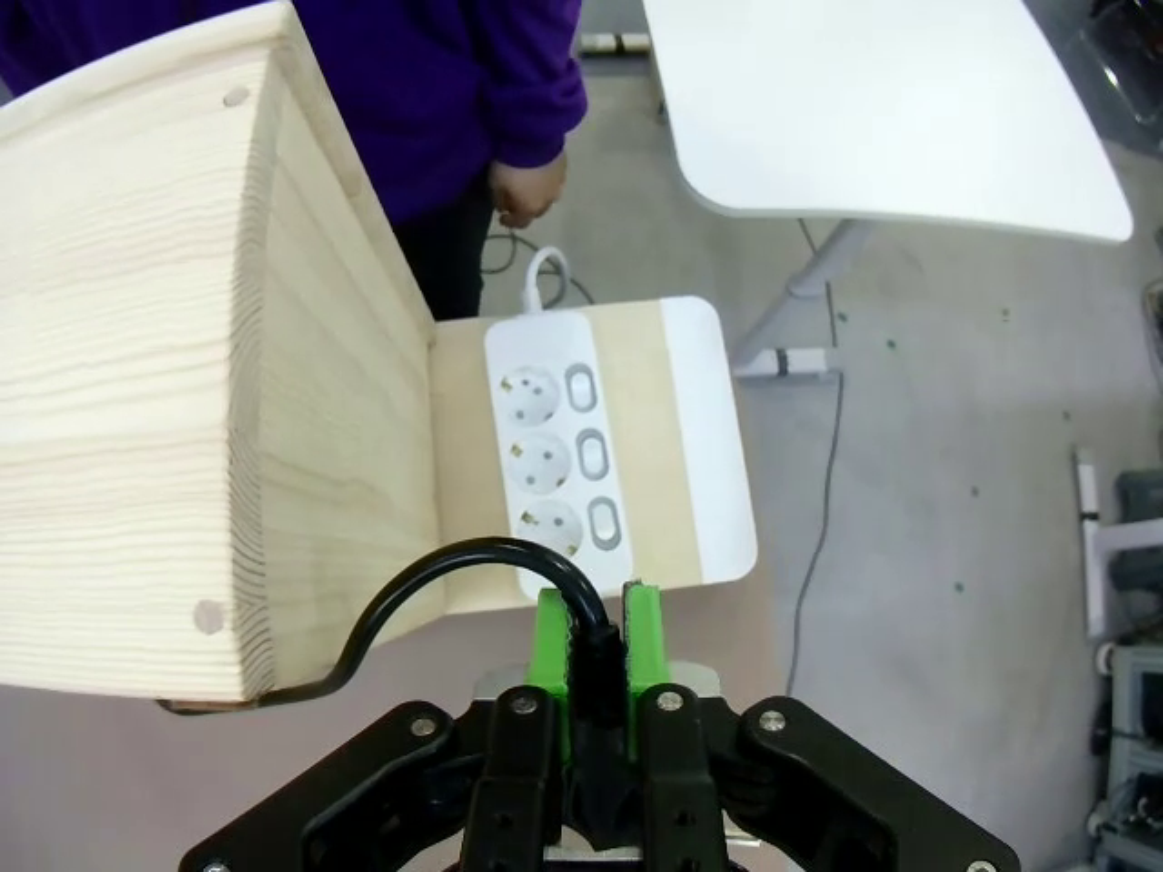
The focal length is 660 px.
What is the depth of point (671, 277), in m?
1.471
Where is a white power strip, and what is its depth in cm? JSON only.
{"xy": [564, 489], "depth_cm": 38.9}
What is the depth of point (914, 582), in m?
1.377
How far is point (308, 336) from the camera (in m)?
0.194
